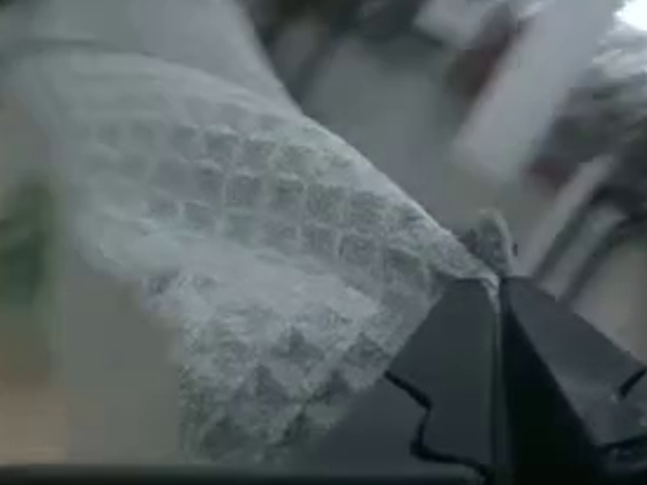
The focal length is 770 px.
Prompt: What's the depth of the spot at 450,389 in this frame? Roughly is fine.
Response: I'd say 7 centimetres.

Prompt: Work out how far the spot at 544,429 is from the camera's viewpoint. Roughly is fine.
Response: 7 centimetres.

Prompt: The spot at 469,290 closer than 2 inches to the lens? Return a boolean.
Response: false

